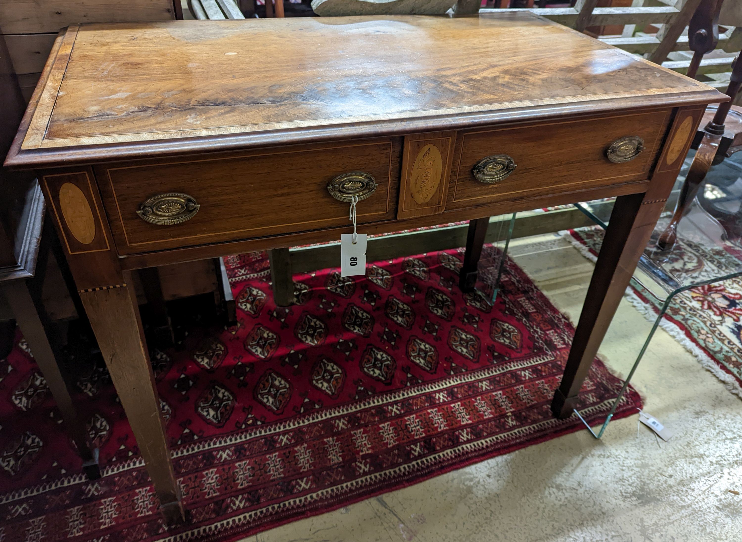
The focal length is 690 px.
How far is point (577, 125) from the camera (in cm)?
105.4
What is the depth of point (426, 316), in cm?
179.2
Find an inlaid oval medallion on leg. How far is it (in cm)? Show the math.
Position in the image: (77, 213)
Endpoints: (65, 182), (89, 243)
Apparent size = sqrt((89 - 65)^2 + (243 - 182)^2) = 66 px
True size: about 8.3 cm
Depth = focal length * true size / apparent size = 690 * 8.3 / 66 = 86.8 cm
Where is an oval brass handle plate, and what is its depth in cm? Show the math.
Position in the image: (168, 208)
Endpoints: (136, 212), (200, 205)
Apparent size = sqrt((200 - 136)^2 + (212 - 205)^2) = 64 px
True size: about 8.5 cm
Depth = focal length * true size / apparent size = 690 * 8.5 / 64 = 91.6 cm
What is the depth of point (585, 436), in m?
1.50
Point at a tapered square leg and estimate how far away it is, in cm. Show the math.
Position in the image: (620, 260)
Endpoints: (553, 413), (689, 108)
Apparent size = sqrt((689 - 553)^2 + (413 - 108)^2) = 334 px
True size: about 61.9 cm
Depth = focal length * true size / apparent size = 690 * 61.9 / 334 = 127.9 cm
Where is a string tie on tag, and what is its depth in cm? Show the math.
Position in the image: (353, 217)
Endpoints: (353, 196), (355, 243)
Apparent size = sqrt((355 - 353)^2 + (243 - 196)^2) = 47 px
True size: about 6.8 cm
Depth = focal length * true size / apparent size = 690 * 6.8 / 47 = 99.8 cm
